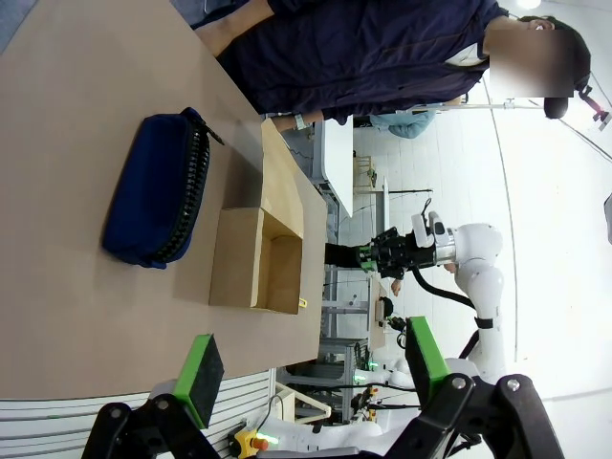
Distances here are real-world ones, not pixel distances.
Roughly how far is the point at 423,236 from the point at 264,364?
0.481m

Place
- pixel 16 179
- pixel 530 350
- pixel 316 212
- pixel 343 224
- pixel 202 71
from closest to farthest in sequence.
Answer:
pixel 16 179 → pixel 202 71 → pixel 316 212 → pixel 530 350 → pixel 343 224

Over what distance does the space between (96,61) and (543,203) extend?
184.52 inches

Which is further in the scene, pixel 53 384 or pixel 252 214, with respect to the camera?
pixel 252 214

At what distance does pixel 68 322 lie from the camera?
31.5cm

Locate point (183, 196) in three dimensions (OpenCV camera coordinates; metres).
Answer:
(-0.145, -0.045, 0.385)

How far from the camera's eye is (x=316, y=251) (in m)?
1.210

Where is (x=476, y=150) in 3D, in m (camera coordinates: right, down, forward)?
(2.296, -1.143, 4.233)

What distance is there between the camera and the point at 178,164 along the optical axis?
1.338 feet

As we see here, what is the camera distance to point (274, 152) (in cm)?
71.0

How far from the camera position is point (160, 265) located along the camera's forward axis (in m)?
0.391

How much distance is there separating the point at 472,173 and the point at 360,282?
2.082 meters

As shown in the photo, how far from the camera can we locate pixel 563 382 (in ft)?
10.097

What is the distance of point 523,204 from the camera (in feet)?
12.524

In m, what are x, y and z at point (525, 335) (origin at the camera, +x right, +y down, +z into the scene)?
(2.607, 1.199, 3.461)

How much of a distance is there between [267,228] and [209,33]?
482 mm

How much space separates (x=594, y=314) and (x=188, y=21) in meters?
4.929

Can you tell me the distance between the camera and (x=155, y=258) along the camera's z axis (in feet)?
1.256

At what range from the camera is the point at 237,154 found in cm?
70.5

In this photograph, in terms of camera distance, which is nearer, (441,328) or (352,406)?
(352,406)

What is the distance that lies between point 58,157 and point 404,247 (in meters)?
0.717

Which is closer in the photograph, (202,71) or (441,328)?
(202,71)

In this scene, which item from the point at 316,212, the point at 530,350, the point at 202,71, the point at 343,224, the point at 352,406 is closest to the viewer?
the point at 202,71
